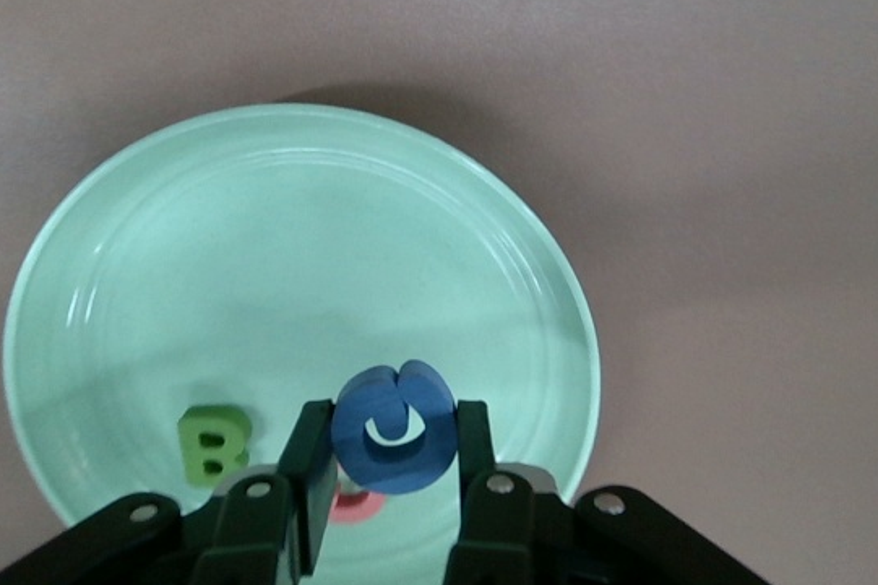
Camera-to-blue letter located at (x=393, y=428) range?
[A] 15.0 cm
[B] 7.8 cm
[A]
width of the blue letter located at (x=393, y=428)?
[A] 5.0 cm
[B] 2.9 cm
[B]
